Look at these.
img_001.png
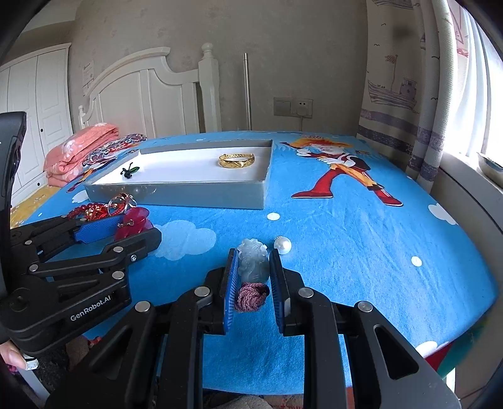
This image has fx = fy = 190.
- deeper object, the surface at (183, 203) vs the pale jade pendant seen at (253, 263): the surface at (183, 203)
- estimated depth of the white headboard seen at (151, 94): 0.878 m
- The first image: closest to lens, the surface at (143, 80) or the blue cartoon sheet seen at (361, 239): the blue cartoon sheet seen at (361, 239)
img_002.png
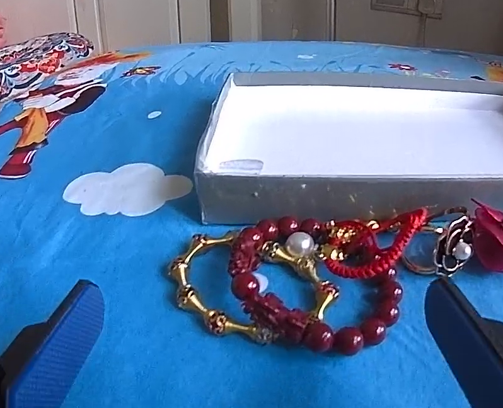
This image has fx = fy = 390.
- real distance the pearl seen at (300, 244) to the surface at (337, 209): 0.031 m
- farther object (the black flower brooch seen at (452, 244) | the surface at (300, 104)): the surface at (300, 104)
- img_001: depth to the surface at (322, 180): 0.262 m
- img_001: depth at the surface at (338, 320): 0.062 m
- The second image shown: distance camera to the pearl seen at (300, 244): 0.185 m
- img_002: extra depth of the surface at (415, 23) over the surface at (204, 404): 0.667 m
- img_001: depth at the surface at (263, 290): 0.102 m
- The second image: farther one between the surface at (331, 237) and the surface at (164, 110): the surface at (164, 110)
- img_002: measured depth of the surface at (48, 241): 0.206 m
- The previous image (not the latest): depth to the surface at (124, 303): 0.078 m
